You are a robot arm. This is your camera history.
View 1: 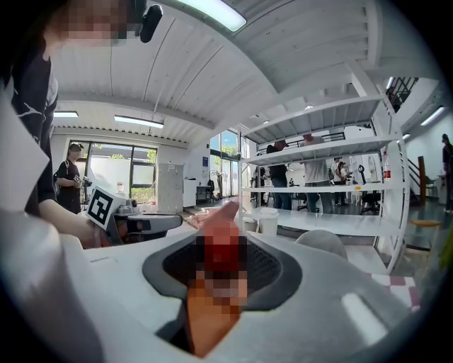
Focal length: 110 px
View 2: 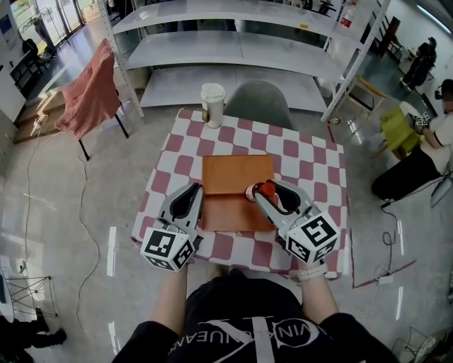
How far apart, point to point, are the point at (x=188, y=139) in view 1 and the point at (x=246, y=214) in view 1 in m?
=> 3.7
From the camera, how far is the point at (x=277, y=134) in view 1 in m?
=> 1.5
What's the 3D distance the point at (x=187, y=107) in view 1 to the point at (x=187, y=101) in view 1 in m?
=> 0.2
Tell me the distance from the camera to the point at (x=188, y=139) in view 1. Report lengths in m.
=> 4.0
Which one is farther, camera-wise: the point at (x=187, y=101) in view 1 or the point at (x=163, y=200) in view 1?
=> point at (x=163, y=200) in view 1
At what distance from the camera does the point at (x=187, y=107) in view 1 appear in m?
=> 2.2
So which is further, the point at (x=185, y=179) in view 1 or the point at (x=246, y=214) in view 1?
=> point at (x=185, y=179) in view 1
